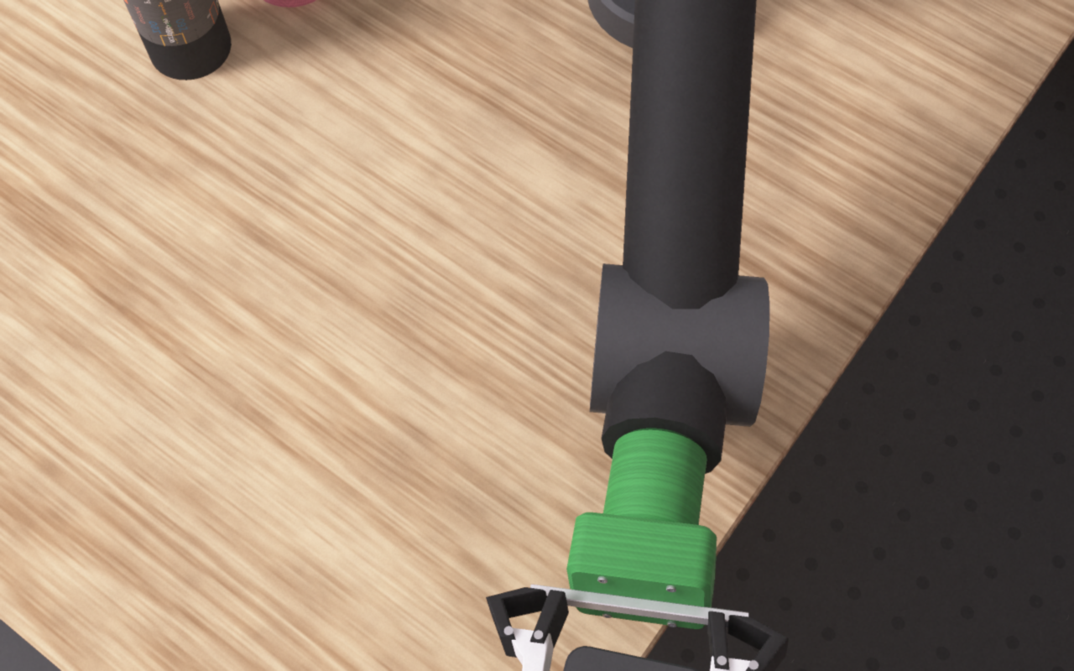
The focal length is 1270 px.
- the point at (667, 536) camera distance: 629 mm
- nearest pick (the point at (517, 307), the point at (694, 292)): the point at (694, 292)
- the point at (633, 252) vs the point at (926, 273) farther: the point at (926, 273)
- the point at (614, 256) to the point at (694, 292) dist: 169 mm
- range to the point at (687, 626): 658 mm
